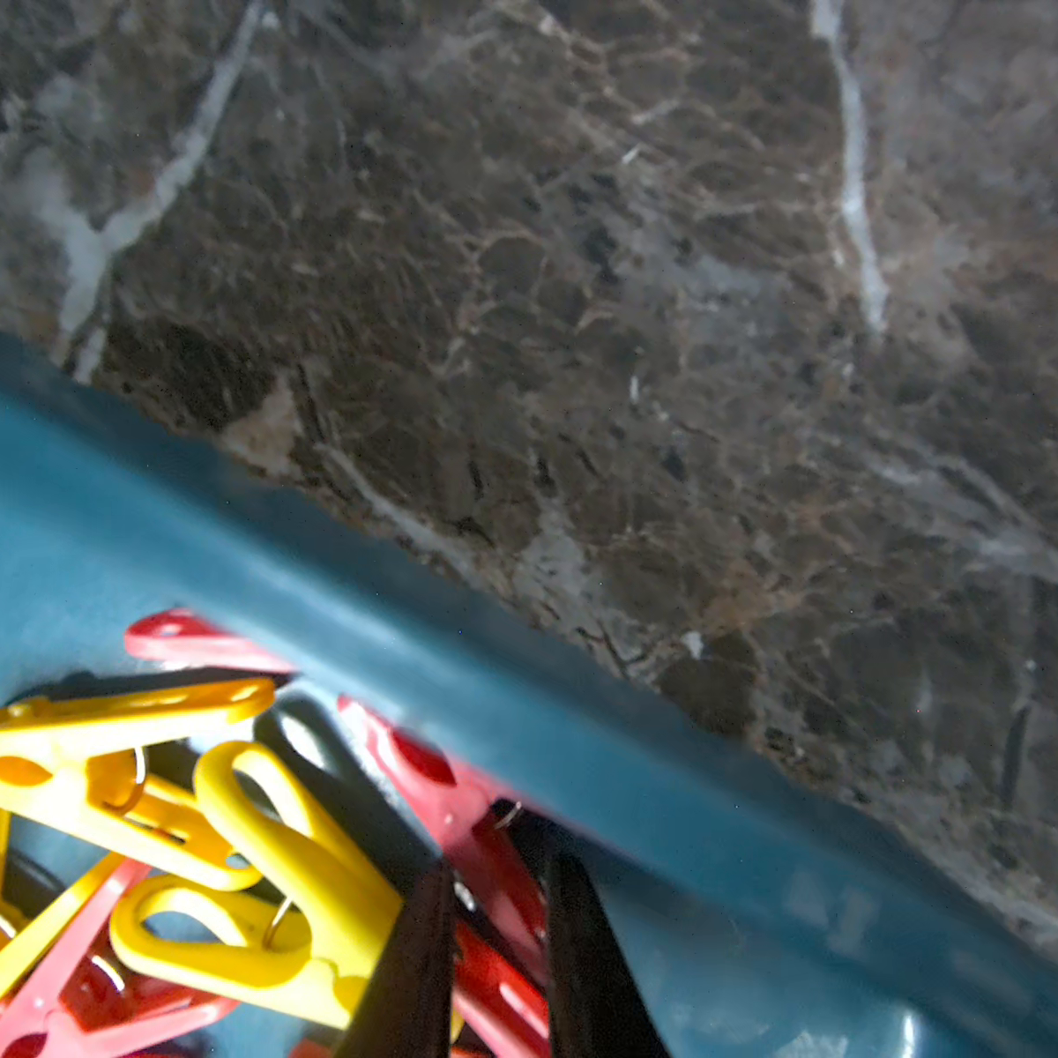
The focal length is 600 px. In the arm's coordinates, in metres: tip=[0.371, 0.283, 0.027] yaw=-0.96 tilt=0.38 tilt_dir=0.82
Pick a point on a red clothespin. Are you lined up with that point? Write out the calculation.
Red clothespin: at (491, 880)
Going straight down, the gripper lands at: (493, 883)
Offset right in the image ≈ 0.000 m
Offset up in the image ≈ 0.000 m
Image right, in the arm's axes = (cos(yaw), sin(yaw)) = (cos(-0.96), sin(-0.96)) = (0.574, -0.819)
Image up, in the arm's axes = (-sin(yaw), cos(yaw)) = (0.819, 0.574)
Move = offset right × image right + offset up × image up = 0.000 × (0.574, -0.819) + 0.000 × (0.819, 0.574) = (0.000, 0.000) m
New position = tip + move = (0.371, 0.283) + (0.000, 0.000) = (0.371, 0.283) m
Length of the move = √(0.000² + 0.000²) = 0.000 m
Lined up (within 0.02 m)? 0.000 < 0.02, so yes
